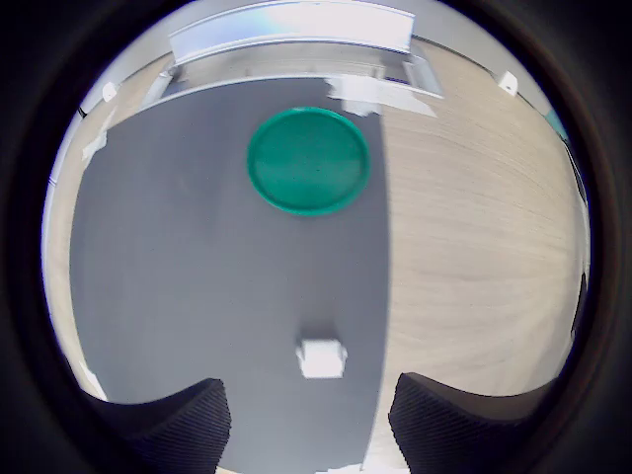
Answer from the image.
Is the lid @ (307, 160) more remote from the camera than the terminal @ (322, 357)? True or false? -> true
